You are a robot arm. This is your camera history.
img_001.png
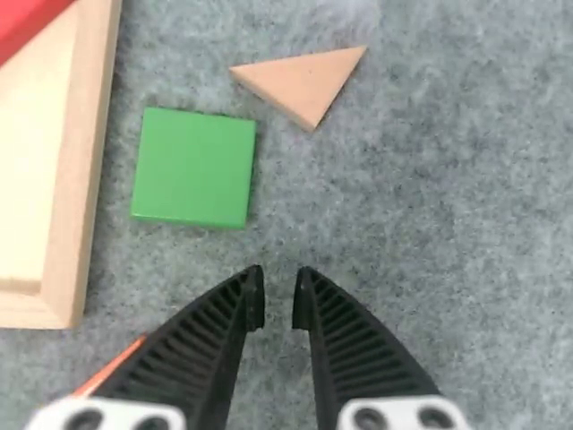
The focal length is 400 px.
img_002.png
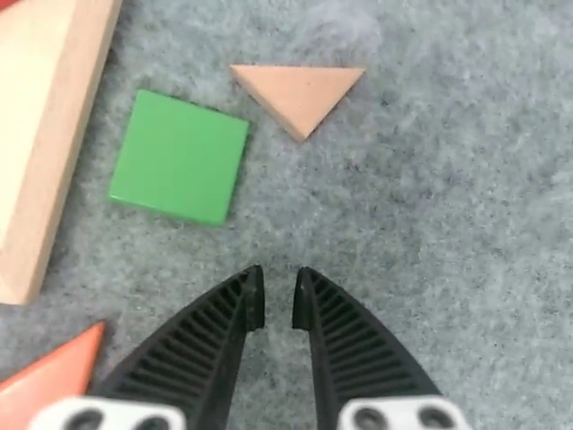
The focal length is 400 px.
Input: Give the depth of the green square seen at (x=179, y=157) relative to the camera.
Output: roughly 4.7 inches
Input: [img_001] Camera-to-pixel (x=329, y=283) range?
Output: roughly 4.5 inches
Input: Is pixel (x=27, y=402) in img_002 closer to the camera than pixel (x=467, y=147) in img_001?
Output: yes
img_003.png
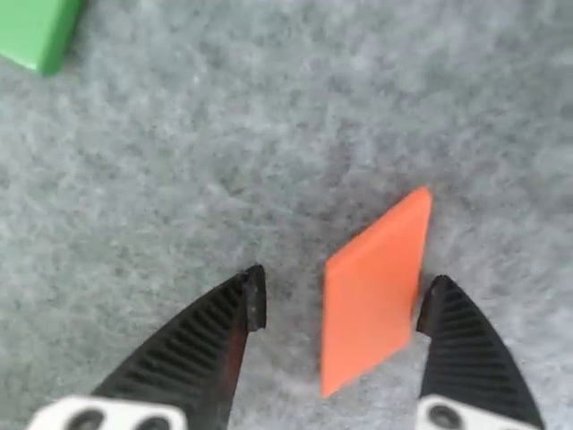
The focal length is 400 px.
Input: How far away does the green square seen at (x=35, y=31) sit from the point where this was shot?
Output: roughly 3.2 inches
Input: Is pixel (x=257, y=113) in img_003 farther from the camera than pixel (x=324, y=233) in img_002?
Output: no
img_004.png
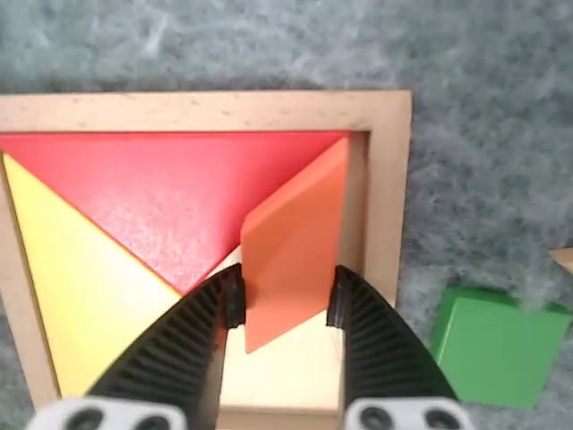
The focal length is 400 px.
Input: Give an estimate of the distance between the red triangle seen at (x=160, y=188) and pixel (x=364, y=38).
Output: roughly 2.6 inches
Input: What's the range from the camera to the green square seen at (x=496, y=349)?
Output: roughly 4.8 inches
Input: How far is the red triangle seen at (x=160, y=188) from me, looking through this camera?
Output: roughly 4.3 inches
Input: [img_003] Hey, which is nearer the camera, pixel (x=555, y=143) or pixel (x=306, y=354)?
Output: pixel (x=555, y=143)
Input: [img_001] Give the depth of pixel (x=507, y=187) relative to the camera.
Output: roughly 5.7 inches
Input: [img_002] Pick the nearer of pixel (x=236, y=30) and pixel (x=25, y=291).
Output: pixel (x=25, y=291)
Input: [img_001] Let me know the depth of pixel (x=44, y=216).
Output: roughly 4.8 inches
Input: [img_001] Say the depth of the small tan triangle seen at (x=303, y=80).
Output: roughly 5.1 inches
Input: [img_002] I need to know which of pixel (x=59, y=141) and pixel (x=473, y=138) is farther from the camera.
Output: pixel (x=473, y=138)
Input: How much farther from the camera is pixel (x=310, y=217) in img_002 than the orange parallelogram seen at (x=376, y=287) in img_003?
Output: 1.1 inches
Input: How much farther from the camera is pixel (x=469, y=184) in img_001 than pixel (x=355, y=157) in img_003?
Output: 1.5 inches
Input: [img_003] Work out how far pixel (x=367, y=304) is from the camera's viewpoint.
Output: roughly 4.4 inches
